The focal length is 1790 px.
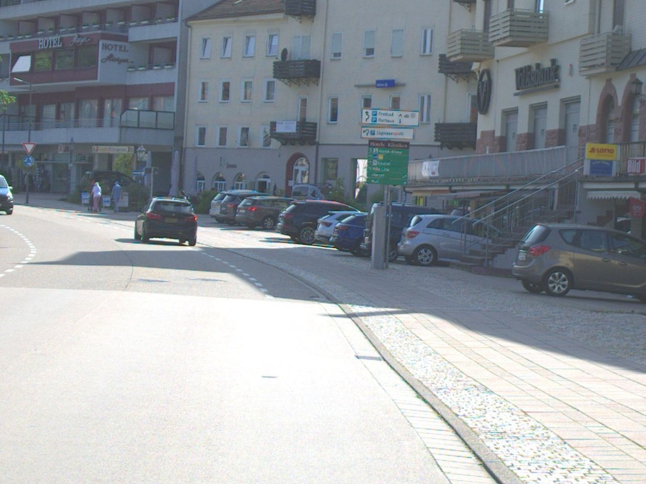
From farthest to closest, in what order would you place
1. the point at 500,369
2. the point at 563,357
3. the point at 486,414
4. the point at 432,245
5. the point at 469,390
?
the point at 432,245 > the point at 563,357 > the point at 500,369 > the point at 469,390 > the point at 486,414

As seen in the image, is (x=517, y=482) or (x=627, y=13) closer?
(x=517, y=482)

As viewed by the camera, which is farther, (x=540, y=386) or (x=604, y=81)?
(x=604, y=81)

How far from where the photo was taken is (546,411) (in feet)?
49.8

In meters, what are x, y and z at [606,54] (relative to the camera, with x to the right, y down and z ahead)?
(8.95, -5.89, 56.58)

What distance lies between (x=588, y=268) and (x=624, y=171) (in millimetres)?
8237

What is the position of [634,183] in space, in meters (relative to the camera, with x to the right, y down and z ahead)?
(8.00, -1.49, 45.84)

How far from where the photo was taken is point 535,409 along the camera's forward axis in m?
15.2

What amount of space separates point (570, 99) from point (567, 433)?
4903cm

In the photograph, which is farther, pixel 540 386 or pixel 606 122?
pixel 606 122

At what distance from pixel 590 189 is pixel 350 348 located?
3024cm

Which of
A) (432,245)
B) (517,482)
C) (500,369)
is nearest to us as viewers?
(517,482)

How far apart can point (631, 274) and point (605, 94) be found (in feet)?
64.4

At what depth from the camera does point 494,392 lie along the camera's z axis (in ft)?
55.8

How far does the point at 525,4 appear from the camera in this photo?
223 ft

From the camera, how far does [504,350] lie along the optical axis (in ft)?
74.3

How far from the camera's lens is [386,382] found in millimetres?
17673

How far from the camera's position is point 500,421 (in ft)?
46.7

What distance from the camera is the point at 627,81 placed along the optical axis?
55.2 metres

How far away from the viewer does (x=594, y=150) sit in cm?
5153

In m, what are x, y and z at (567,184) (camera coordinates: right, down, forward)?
(7.09, -1.67, 51.91)

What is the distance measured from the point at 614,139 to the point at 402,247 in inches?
431

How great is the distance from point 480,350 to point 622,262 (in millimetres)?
16592
